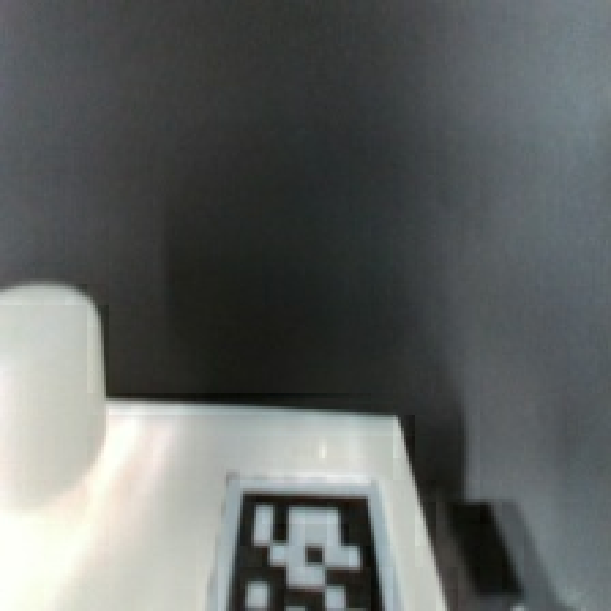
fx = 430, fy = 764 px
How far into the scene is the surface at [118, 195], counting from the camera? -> 0.077 m
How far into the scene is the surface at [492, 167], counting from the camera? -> 0.077 m
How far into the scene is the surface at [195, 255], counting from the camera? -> 0.079 m
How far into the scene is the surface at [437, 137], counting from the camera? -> 0.076 m
